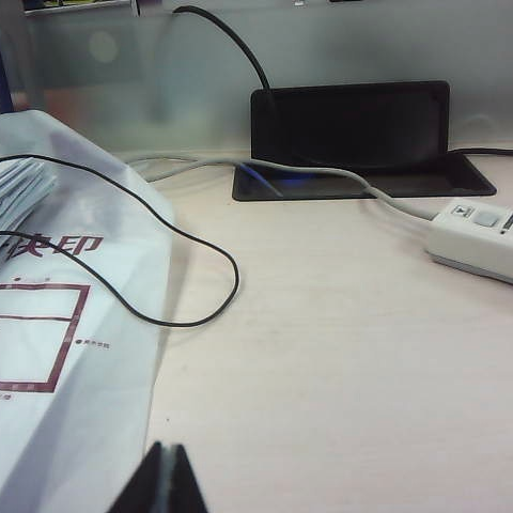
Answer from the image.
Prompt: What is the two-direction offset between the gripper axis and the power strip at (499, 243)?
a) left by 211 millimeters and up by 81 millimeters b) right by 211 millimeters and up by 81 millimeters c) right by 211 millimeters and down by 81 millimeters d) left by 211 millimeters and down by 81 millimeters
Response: c)

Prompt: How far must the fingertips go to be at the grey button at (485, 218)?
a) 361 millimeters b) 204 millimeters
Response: a)

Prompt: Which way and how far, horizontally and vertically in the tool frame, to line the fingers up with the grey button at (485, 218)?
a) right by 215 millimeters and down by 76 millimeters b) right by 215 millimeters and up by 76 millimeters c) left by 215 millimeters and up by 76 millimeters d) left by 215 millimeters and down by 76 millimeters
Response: a)

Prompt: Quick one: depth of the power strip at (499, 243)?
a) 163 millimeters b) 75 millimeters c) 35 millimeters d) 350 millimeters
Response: d)

